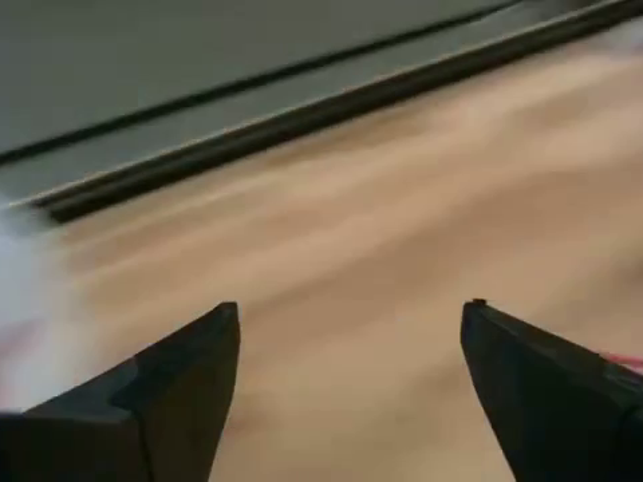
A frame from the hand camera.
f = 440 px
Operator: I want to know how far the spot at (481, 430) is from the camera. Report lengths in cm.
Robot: 26.1 cm, roughly.
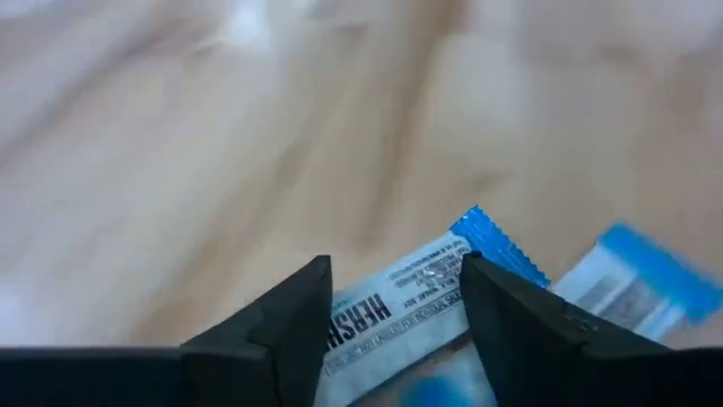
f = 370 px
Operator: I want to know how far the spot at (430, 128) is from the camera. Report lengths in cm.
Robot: 15.8 cm, roughly.
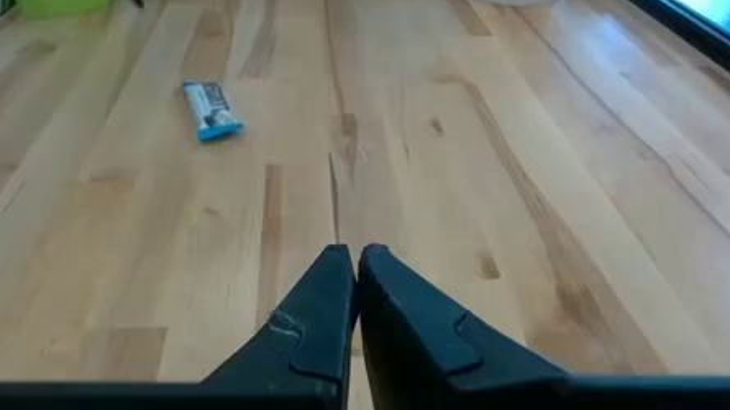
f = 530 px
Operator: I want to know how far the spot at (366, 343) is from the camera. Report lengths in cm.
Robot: 9.4 cm, roughly.
